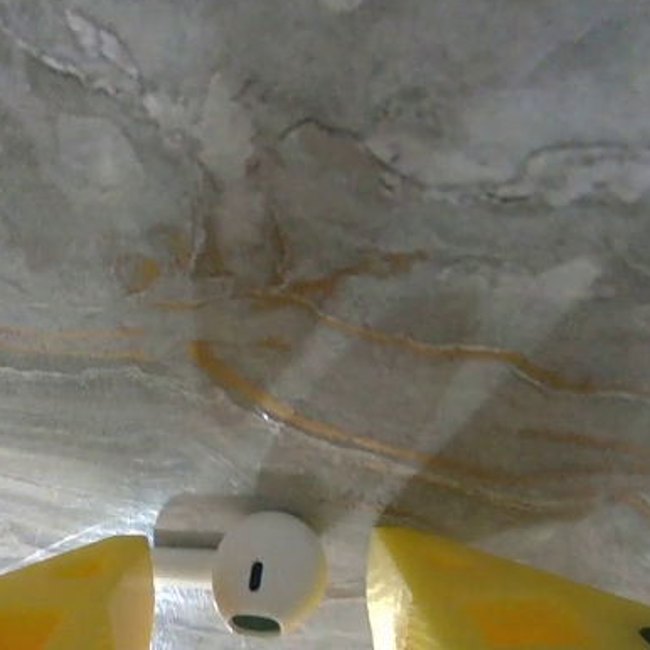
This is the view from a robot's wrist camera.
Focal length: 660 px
For my lab report, what is the width of the tiny white earbud at [271, 556]?
Answer:
15 mm
What's the depth to the tiny white earbud at [271, 556]?
Answer:
89 mm
